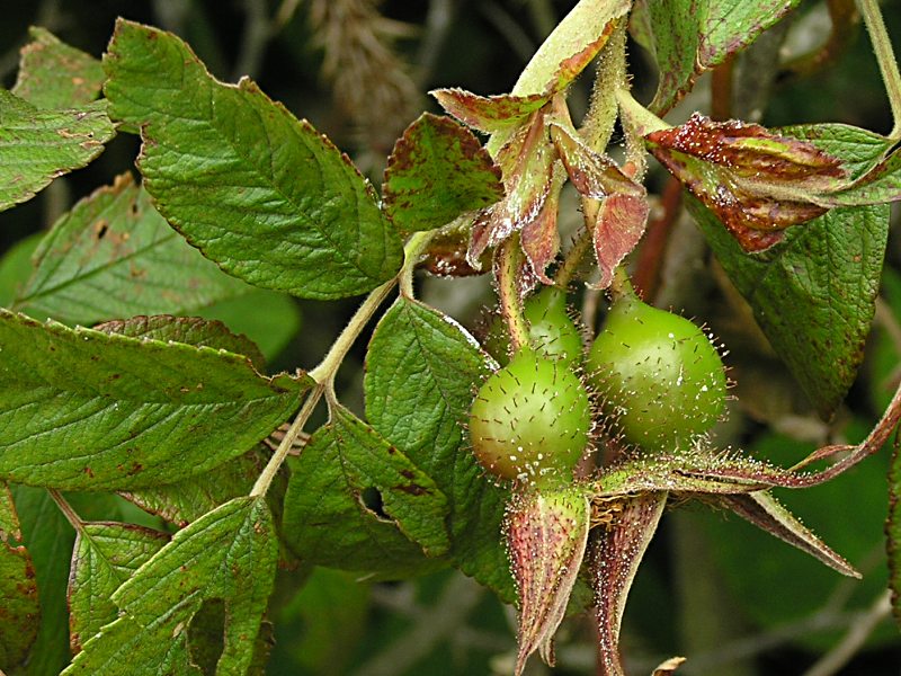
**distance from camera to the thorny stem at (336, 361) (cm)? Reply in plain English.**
19.4 cm or so.

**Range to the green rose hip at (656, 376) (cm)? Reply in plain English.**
That's 18.7 cm.

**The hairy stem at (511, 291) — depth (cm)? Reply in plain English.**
19.0 cm.

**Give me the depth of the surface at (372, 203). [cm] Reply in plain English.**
Around 18.8 cm.

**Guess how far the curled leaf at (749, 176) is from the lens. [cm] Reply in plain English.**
That's 18.3 cm.

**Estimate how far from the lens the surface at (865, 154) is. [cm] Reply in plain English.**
Around 19.8 cm.

